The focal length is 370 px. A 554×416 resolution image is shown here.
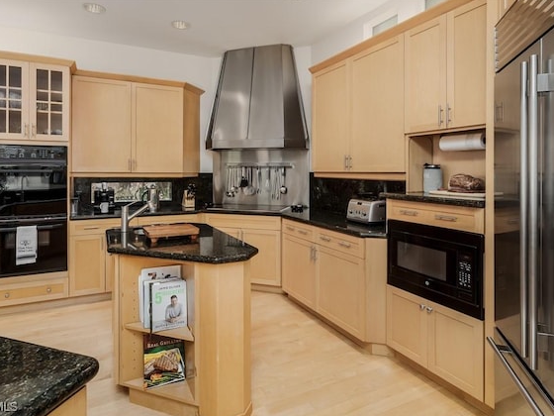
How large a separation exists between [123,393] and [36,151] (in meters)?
2.53

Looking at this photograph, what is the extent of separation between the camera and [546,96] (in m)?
1.31

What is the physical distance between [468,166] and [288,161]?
7.63 ft

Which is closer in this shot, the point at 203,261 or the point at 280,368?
the point at 203,261

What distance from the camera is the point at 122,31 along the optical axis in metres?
3.98

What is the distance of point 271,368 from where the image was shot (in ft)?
8.44

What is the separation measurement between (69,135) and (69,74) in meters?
0.60

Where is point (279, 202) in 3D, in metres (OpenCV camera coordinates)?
(0.03, -0.07, 4.69)

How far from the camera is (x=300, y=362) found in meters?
2.67

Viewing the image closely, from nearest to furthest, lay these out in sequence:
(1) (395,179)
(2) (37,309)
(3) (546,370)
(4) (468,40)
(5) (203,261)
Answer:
(3) (546,370)
(5) (203,261)
(4) (468,40)
(1) (395,179)
(2) (37,309)

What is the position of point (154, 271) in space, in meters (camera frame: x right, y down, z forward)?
(-0.69, 0.36, 2.08)

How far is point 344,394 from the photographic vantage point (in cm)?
228

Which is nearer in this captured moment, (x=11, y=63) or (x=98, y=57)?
(x=11, y=63)

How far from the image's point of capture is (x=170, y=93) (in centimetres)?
433

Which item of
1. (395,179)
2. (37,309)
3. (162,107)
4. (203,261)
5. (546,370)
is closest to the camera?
(546,370)

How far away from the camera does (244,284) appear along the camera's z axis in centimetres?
195

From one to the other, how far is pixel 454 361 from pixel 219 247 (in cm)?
153

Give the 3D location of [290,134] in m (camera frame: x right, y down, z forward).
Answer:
(0.15, -0.85, 4.28)

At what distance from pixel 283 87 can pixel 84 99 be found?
2.20m

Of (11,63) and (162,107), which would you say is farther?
(162,107)

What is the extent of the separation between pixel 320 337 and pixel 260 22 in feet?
10.2

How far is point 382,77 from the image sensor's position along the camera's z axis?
119 inches

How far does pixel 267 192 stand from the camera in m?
4.75
